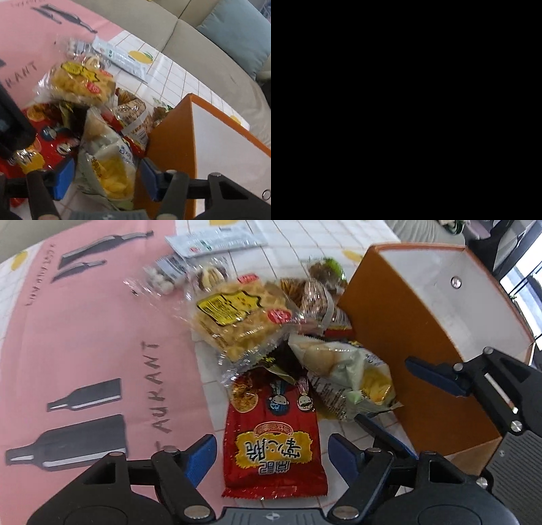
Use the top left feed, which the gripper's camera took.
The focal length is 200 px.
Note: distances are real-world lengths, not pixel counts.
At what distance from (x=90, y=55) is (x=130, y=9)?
0.45 metres

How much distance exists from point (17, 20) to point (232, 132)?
45.5cm

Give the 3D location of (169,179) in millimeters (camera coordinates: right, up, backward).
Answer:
(18, -36, -98)

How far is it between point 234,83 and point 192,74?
0.869ft

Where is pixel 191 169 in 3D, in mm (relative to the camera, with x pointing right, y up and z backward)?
(48, -49, -160)

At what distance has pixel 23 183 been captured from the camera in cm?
7.9

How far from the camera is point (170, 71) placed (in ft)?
1.71

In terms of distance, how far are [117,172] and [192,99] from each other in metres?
0.12

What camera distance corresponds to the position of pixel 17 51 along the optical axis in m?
0.29

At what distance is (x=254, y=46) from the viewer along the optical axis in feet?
3.19

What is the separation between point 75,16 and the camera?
473 millimetres

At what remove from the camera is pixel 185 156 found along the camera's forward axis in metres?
0.18

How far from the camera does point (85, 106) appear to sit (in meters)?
0.23

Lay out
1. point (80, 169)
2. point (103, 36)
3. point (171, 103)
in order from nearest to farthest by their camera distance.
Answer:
point (80, 169)
point (171, 103)
point (103, 36)

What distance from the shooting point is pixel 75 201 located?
198 mm

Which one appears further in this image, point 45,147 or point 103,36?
point 103,36

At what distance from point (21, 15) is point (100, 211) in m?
0.43

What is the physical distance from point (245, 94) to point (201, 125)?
589mm

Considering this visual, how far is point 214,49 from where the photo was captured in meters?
0.91

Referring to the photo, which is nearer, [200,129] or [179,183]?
[179,183]

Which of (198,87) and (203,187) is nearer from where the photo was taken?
(203,187)

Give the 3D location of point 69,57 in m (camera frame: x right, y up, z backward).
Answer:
(-0.118, 0.097, -0.345)

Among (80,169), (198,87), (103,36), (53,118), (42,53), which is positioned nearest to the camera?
(80,169)
